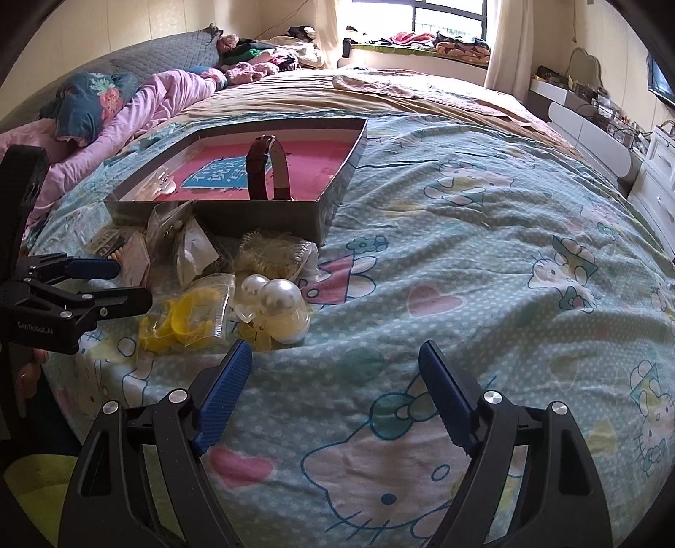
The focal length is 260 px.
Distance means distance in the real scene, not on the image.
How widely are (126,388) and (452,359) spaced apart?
18.4 cm

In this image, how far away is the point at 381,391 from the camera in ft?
0.37

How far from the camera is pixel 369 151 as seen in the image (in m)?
0.31

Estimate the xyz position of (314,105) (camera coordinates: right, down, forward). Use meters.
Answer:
(-0.052, -0.427, 0.542)

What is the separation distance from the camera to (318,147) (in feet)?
1.05

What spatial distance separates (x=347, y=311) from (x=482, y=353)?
0.269 feet

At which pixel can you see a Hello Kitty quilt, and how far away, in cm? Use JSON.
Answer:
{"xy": [485, 261], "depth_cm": 17.5}

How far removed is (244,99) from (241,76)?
75.8 cm

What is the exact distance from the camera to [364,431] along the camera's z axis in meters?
0.10

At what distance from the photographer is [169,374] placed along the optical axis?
117mm

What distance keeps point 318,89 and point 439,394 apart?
2.991ft

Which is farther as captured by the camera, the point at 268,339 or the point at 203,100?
the point at 203,100

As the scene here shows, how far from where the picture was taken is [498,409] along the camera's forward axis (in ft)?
0.20

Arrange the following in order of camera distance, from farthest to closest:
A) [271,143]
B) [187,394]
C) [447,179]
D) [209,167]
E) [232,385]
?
[209,167] → [447,179] → [271,143] → [232,385] → [187,394]

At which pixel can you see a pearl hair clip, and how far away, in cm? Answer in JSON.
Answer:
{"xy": [274, 299], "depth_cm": 12.7}

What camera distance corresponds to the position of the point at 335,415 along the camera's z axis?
109mm

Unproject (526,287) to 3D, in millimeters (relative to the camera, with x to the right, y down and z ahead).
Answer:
(138, 8, 150)

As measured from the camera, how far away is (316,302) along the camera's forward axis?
0.16 meters

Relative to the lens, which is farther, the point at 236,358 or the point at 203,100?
the point at 203,100
